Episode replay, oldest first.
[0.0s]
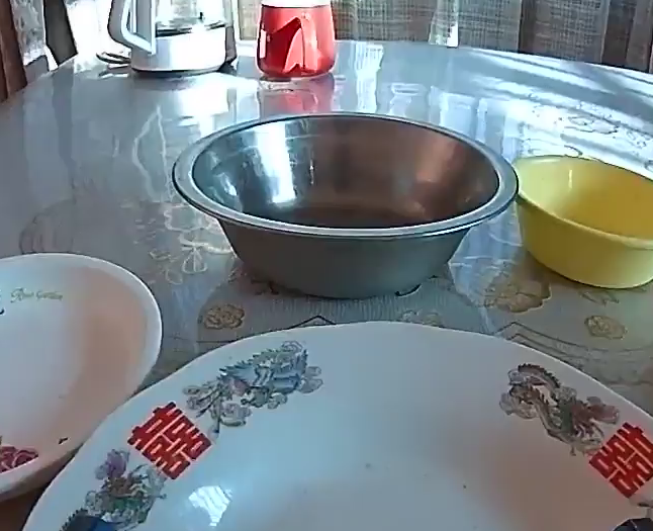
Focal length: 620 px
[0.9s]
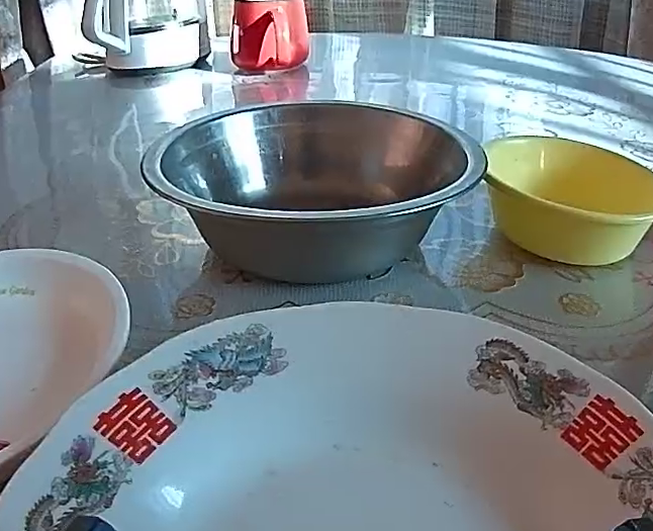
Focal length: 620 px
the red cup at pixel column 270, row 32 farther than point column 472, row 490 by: 0.468 m
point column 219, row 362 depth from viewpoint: 0.202 m
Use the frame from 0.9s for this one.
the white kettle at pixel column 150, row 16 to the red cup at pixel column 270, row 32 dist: 0.188 m
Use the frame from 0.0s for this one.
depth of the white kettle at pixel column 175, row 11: 0.717 m
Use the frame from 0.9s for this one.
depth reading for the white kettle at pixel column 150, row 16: 0.724 m
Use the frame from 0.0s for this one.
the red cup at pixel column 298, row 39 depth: 0.653 m
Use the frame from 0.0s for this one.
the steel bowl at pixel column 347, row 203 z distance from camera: 0.379 m
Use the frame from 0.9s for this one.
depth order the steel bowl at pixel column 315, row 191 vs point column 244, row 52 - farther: point column 244, row 52
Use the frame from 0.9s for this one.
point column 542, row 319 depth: 0.278 m
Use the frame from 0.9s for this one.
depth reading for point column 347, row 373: 0.206 m
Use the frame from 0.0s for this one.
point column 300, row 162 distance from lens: 0.376 m
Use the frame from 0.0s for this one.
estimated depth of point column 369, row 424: 0.203 m
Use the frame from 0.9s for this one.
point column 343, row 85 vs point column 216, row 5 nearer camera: point column 343, row 85
